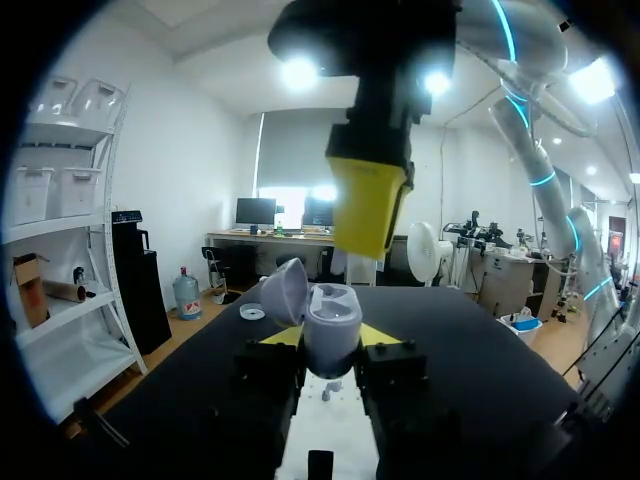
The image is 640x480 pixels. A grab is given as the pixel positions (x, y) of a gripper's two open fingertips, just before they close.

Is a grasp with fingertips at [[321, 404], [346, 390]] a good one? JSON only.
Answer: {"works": true}

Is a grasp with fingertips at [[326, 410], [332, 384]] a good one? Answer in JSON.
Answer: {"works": true}

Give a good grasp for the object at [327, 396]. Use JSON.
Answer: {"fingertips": [[305, 390], [358, 398]]}

